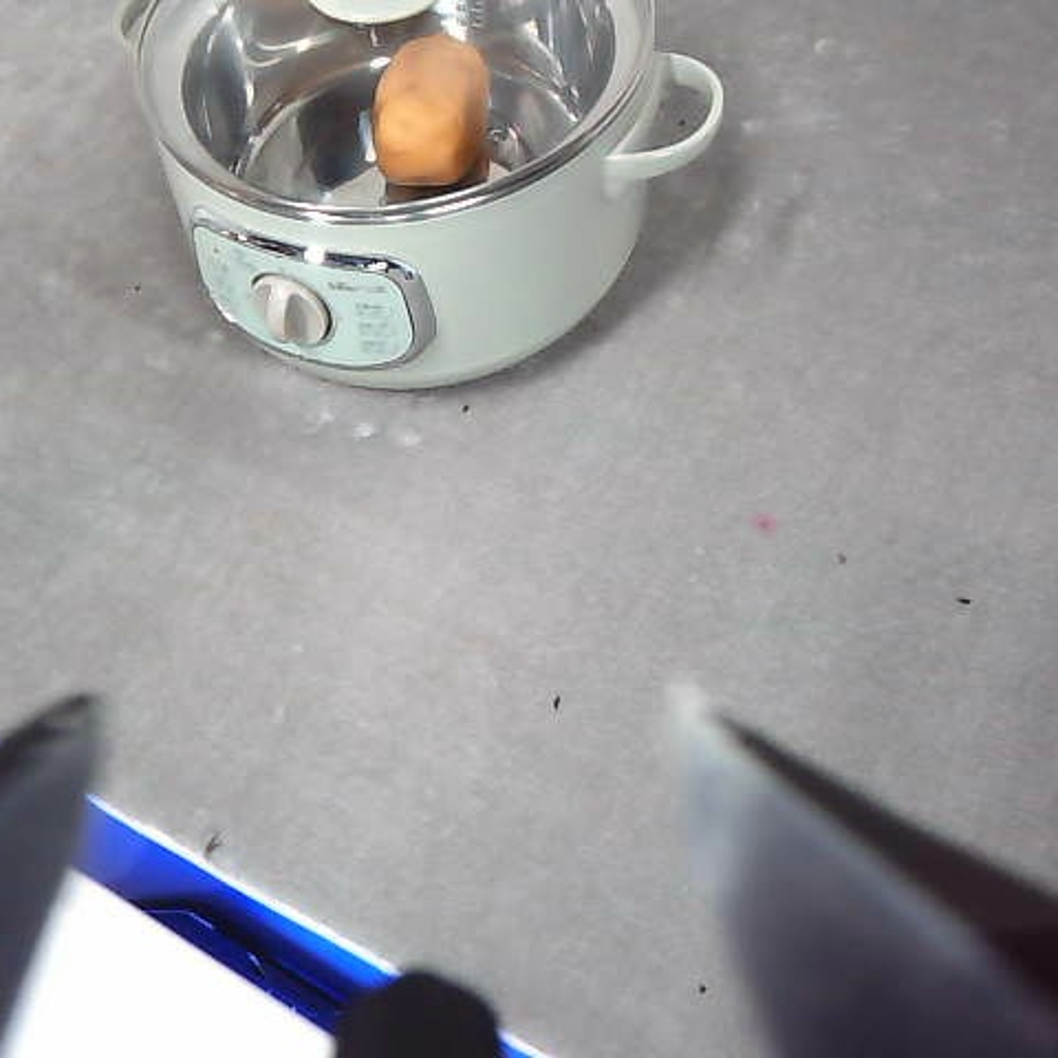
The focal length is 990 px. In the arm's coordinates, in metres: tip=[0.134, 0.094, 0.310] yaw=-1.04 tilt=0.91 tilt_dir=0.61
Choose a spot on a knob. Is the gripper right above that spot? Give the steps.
Knob: pixel (292, 309)
Where the gripper would land: (469, 978)
Offset right in the picture ≈ -0.071 m
Offset up in the picture ≈ 0.263 m
Picture right, in the arm's axes = (cos(yaw), sin(yaw)) = (cos(-1.04), sin(-1.04)) = (0.506, -0.862)
Picture up, in the arm's axes = (-sin(yaw), cos(yaw)) = (0.862, 0.506)
Move = offset right × picture right + offset up × picture up = -0.071 × (0.506, -0.862) + 0.263 × (0.862, 0.506) = (0.191, 0.194) m
Goal = tip + move = (0.134, 0.094) + (0.191, 0.194) = (0.325, 0.288) m
Length of the move = √(0.191² + 0.194²) = 0.272 m
Lined up (within 0.02 m)? 0.272 ≥ 0.02, so no
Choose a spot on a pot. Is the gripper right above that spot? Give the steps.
Pot: pixel (366, 281)
Where the gripper would land: (469, 978)
Offset right in the picture ≈ -0.035 m
Offset up in the picture ≈ 0.262 m
Picture right, in the arm's axes = (cos(yaw), sin(yaw)) = (cos(-1.04), sin(-1.04)) = (0.506, -0.862)
Picture up, in the arm's axes = (-sin(yaw), cos(yaw)) = (0.862, 0.506)
Move = offset right × picture right + offset up × picture up = -0.035 × (0.506, -0.862) + 0.262 × (0.862, 0.506) = (0.208, 0.163) m
Goal = tip + move = (0.134, 0.094) + (0.208, 0.163) = (0.342, 0.257) m
Length of the move = √(0.208² + 0.163²) = 0.264 m
Lined up (within 0.02 m)? 0.264 ≥ 0.02, so no
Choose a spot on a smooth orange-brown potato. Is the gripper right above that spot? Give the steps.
Smooth orange-brown potato: pixel (435, 87)
Where the gripper would land: (469, 978)
Offset right in the picture ≈ -0.006 m
Offset up in the picture ≈ 0.389 m
Picture right, in the arm's axes = (cos(yaw), sin(yaw)) = (cos(-1.04), sin(-1.04)) = (0.506, -0.862)
Picture up, in the arm's axes = (-sin(yaw), cos(yaw)) = (0.862, 0.506)
Move = offset right × picture right + offset up × picture up = -0.006 × (0.506, -0.862) + 0.389 × (0.862, 0.506) = (0.332, 0.202) m
Goal = tip + move = (0.134, 0.094) + (0.332, 0.202) = (0.466, 0.296) m
Length of the move = √(0.332² + 0.202²) = 0.389 m
Lined up (within 0.02 m)? 0.389 ≥ 0.02, so no
